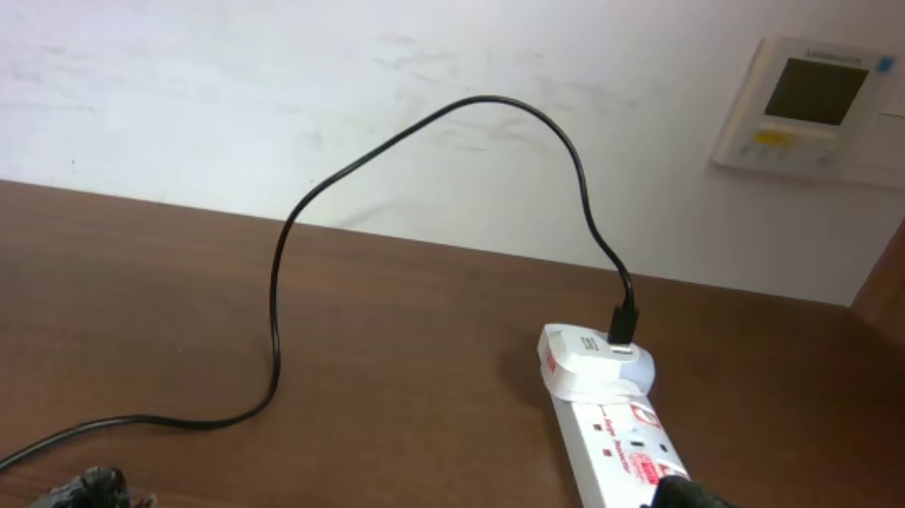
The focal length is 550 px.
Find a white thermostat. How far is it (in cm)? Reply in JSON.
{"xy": [803, 102], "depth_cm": 52.5}
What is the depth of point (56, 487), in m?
0.28
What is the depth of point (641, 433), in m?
0.34
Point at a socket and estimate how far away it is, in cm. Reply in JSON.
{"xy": [618, 436], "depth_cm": 33.6}
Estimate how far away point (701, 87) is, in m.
0.54
